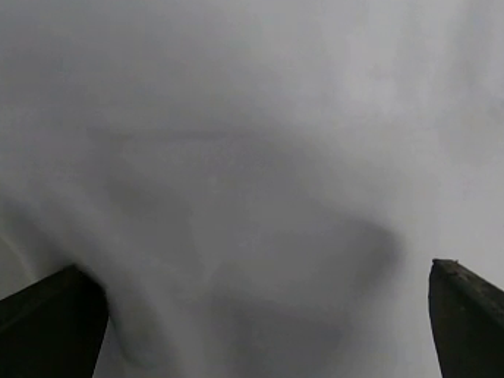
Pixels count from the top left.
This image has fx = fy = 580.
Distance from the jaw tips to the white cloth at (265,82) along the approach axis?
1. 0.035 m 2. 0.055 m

1.

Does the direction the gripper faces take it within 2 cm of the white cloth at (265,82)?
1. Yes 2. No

2.

